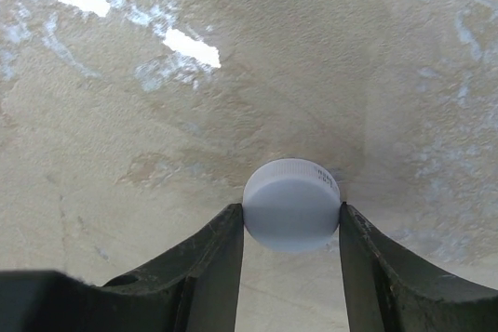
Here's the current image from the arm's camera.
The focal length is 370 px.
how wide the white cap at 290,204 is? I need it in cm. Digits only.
3.6
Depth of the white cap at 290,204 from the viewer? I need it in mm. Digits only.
136
